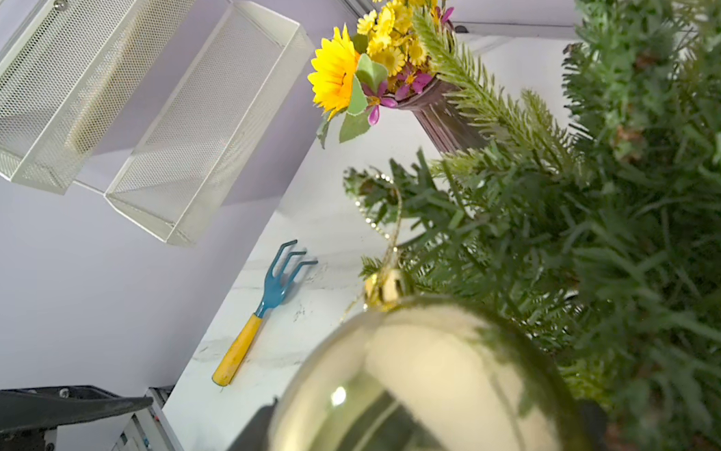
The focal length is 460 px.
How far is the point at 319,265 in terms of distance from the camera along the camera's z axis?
27.80 inches

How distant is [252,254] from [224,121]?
0.226 m

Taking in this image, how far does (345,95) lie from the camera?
1.255 feet

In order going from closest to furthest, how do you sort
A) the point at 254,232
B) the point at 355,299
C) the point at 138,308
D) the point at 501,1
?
1. the point at 355,299
2. the point at 501,1
3. the point at 138,308
4. the point at 254,232

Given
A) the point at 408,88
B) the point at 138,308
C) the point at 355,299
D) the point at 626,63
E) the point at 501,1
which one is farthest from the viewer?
the point at 138,308

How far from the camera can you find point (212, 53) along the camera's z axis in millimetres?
699

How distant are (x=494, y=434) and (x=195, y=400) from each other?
2.593 ft

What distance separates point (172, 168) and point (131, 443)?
1.420 feet

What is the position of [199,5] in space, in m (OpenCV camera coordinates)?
(-0.232, -0.302, 0.680)

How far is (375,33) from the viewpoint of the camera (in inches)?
14.52

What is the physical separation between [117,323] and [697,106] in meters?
0.839

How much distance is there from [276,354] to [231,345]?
10.8 cm

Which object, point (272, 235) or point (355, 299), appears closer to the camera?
point (355, 299)

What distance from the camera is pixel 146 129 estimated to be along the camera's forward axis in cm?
69.9

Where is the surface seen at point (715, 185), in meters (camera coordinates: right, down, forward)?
(0.073, -0.007, 0.085)

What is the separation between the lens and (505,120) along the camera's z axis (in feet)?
0.697

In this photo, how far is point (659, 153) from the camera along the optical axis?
94 millimetres

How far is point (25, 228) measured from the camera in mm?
676

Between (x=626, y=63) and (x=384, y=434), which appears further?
(x=626, y=63)

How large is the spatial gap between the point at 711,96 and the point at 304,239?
2.232 ft

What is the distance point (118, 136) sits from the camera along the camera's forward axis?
0.683m

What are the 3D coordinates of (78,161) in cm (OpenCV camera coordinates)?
(-31.2, -7.1, 56.1)

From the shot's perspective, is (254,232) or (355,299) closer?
(355,299)
